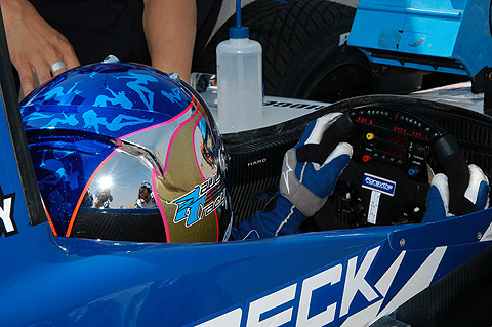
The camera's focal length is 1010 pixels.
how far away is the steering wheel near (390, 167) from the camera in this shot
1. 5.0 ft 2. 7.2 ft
1. 5.0 ft
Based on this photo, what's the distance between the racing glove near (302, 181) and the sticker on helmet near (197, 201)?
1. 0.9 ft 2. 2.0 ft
1. 0.9 ft
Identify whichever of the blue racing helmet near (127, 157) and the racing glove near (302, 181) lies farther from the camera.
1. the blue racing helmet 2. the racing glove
2. the racing glove
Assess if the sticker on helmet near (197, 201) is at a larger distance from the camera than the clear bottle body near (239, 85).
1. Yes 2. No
2. No
